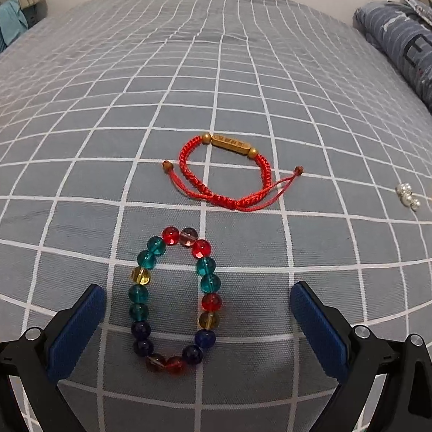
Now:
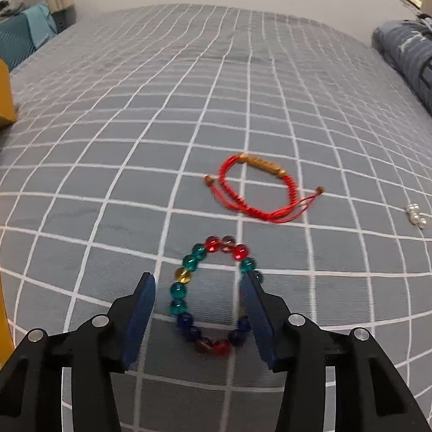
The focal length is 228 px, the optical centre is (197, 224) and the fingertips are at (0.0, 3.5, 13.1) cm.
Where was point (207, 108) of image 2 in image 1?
[171, 88]
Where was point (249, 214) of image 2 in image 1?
[213, 202]
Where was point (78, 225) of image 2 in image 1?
[30, 228]
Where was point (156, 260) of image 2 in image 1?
[108, 263]
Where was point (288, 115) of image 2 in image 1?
[262, 91]
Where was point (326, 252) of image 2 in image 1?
[307, 243]
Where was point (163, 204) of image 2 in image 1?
[116, 197]
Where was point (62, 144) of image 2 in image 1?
[19, 141]
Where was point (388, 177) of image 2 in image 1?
[376, 155]
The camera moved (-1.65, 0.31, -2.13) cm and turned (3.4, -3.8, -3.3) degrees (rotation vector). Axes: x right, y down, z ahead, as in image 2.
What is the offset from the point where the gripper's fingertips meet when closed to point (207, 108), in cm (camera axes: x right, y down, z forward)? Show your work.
Match in image 1: (171, 88)
Lens distortion: too large to triangulate
Depth by eye ≈ 23.7 cm
Right of the camera ≈ 1.1 cm
Down from the camera ≈ -13.4 cm
Offset = (right, down, depth) - fingertips = (1.1, -13.4, 23.7) - (0.0, 3.5, 13.1) = (1.1, -16.9, 10.6) cm
Between the fingers? no
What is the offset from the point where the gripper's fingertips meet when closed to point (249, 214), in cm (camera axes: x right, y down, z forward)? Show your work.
Match in image 1: (213, 202)
Lens distortion: small
With the camera's turn undone = (213, 202) rotated by (-3.4, 3.8, 3.3) degrees = (229, 217)
Disparity in x = 229 - 249 = -20 px
Pixels from centre = 229 - 197 = 32 px
Depth = (focal length · move right - pixels from centre · move ahead) / disparity = (228 · (-1.65) - 32 · (-2.13)) / (-20) = (-376.2 - (-68.16)) / (-20) = -308.04 / (-20) = 15.4 cm
Right of the camera = (x - centre x) · depth / focal length = (249 - 197) · 15.4 / 228 = 3.5 cm
Down from the camera = (y - centre y) · depth / focal length = (214 - 224) · 15.4 / 228 = -0.7 cm
Offset = (right, down, depth) - fingertips = (3.5, -0.7, 15.4) - (0.0, 3.5, 13.1) = (3.5, -4.2, 2.3) cm
Between the fingers? no
